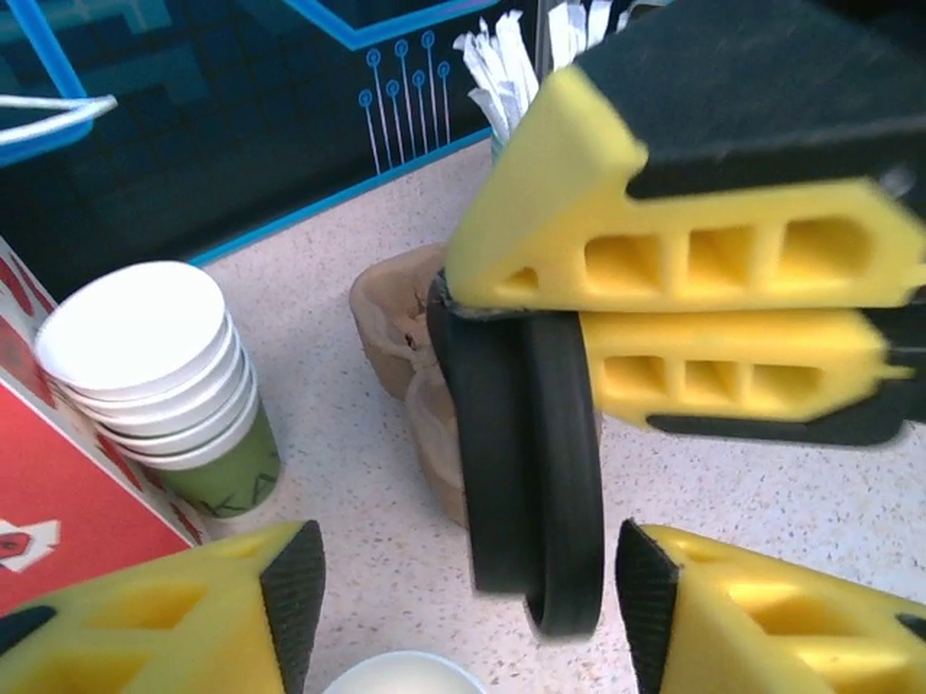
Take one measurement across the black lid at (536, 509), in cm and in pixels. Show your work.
Physical size ≈ 5.5 cm
Edges: (502, 314), (559, 637)
Apparent size = sqrt((559 - 502)^2 + (637 - 314)^2) = 328 px
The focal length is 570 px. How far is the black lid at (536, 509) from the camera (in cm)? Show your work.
Depth = focal length * physical size / apparent size = 570 * 5.5 / 328 = 9.6 cm
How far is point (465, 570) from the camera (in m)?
0.363
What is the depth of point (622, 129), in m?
0.068
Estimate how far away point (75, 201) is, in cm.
50.7
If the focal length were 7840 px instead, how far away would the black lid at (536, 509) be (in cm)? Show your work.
Depth = focal length * physical size / apparent size = 7840 * 5.5 / 328 = 131.5 cm
